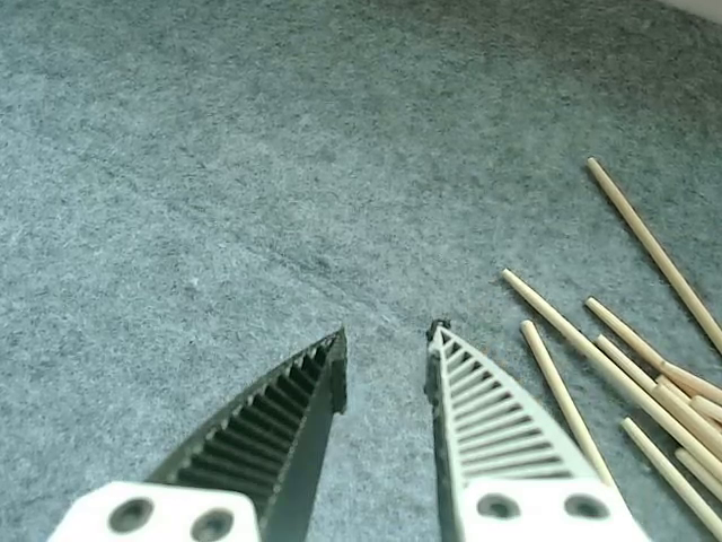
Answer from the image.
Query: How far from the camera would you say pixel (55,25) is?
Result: 0.309 m
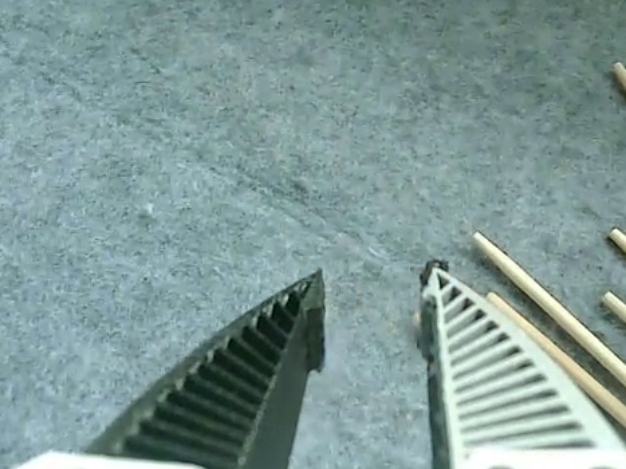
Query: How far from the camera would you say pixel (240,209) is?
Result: 0.241 m
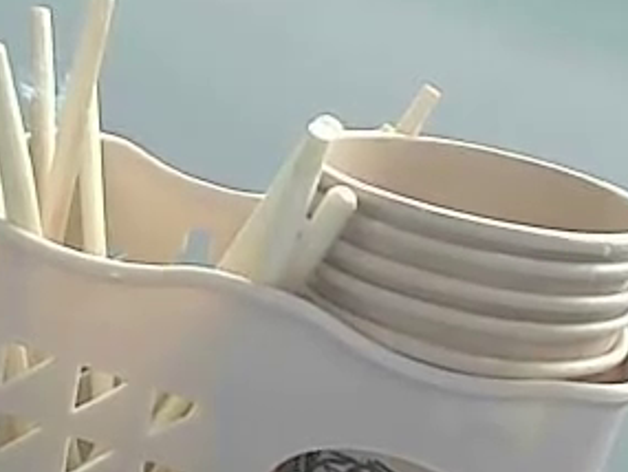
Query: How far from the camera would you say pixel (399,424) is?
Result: 0.180 m
